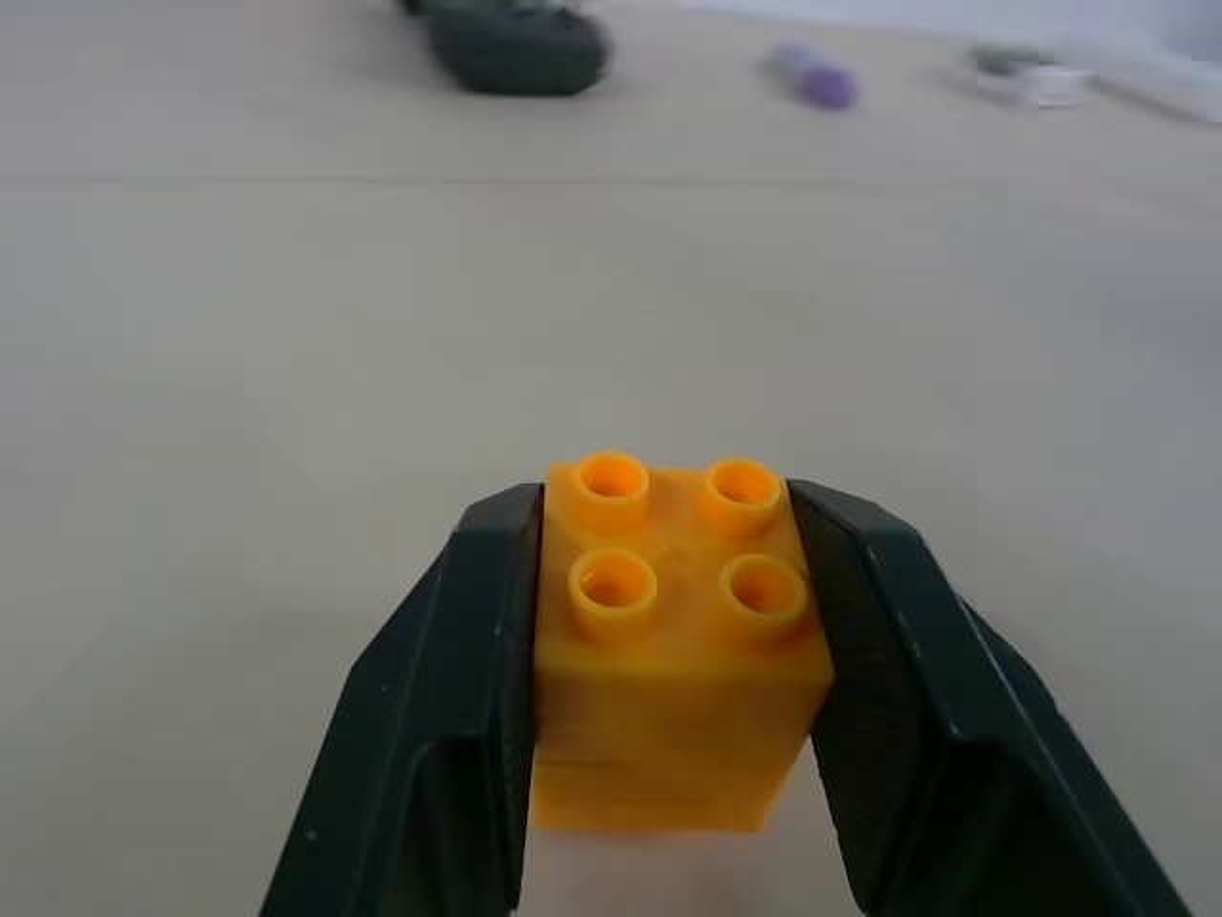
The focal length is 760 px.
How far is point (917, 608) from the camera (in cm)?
6.7
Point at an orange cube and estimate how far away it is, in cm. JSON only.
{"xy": [673, 640], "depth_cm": 7.7}
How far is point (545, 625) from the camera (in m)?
0.08
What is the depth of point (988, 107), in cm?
47.5
